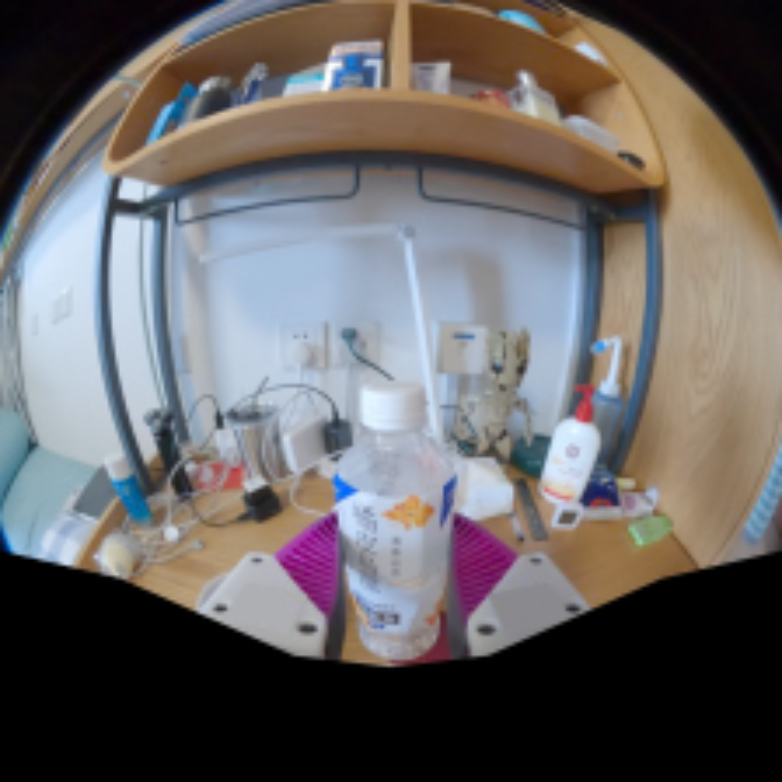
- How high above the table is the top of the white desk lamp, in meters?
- Around 0.379 m.
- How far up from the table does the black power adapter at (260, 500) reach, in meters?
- Around 0.054 m.
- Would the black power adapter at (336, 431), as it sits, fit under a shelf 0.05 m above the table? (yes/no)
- No.
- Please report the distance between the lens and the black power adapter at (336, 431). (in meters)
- Around 0.461 m.
